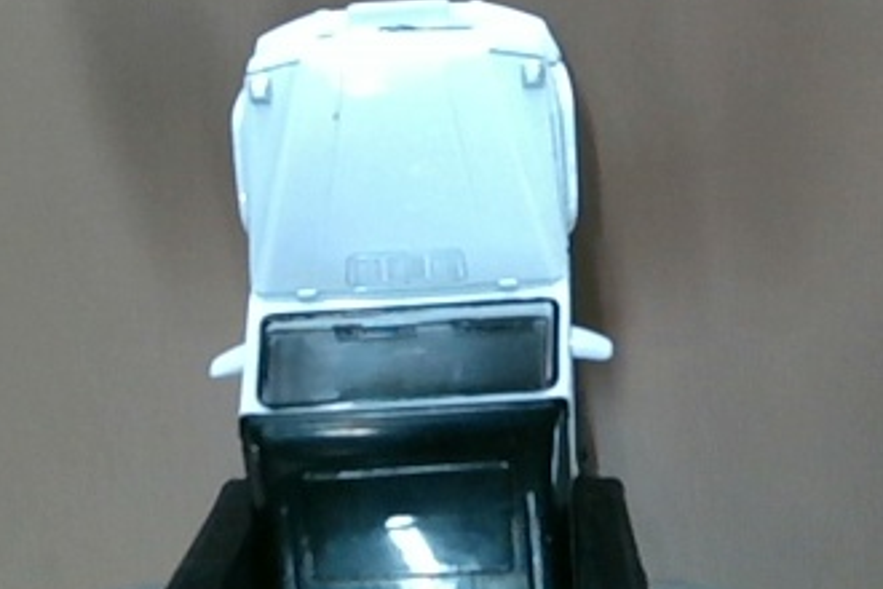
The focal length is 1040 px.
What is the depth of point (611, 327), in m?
0.18
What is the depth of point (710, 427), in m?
0.18
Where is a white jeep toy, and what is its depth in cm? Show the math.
Position in the image: (410, 226)
Edge pixels: (242, 386), (573, 386)
Size in pixels = 573 − 242 = 331 px
Actual size ≈ 4.5 cm
Depth = focal length × actual size / size in pixels = 1040 × 4.5 / 331 = 14.1 cm
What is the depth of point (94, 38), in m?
0.17
